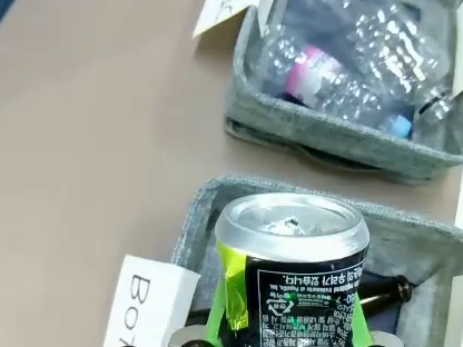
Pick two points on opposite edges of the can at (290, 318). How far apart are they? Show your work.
Physical size ≈ 3.8 cm
Edge pixels: (225, 318), (351, 318)
Size in the image = 351 - 225 = 126 px
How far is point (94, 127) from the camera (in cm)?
38.8
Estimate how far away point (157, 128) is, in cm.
39.1
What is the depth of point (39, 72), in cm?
40.0
